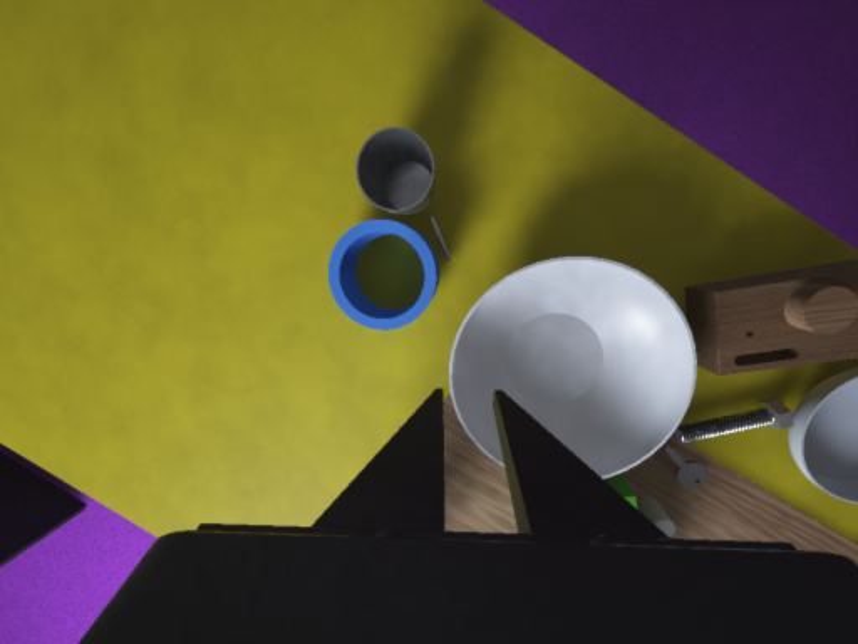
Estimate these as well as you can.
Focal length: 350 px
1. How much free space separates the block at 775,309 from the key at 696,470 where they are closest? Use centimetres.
8.9
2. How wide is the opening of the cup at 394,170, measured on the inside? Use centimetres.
5.6
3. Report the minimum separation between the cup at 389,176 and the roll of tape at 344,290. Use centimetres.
0.6
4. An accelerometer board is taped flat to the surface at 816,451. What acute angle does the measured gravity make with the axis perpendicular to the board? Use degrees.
0
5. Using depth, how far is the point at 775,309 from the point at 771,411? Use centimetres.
10.7
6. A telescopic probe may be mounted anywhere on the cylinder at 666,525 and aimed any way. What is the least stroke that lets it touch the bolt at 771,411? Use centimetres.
7.4
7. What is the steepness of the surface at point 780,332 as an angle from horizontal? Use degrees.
0
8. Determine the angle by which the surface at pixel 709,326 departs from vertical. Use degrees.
2
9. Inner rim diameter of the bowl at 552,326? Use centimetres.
19.8
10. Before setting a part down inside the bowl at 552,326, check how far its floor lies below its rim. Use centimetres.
5.0
